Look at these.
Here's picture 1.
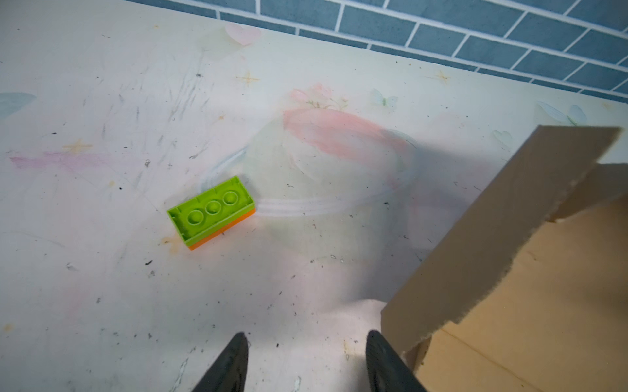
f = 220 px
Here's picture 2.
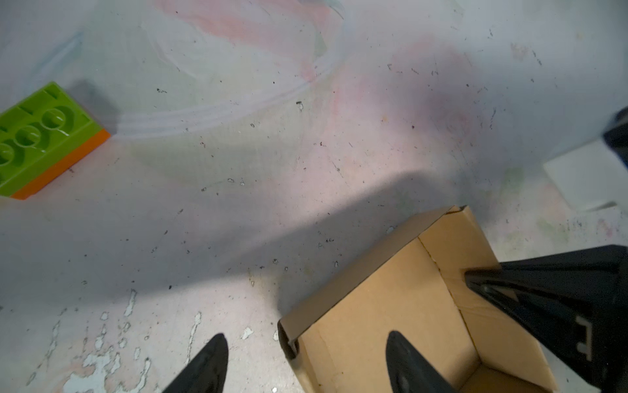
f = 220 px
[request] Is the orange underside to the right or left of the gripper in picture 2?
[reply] left
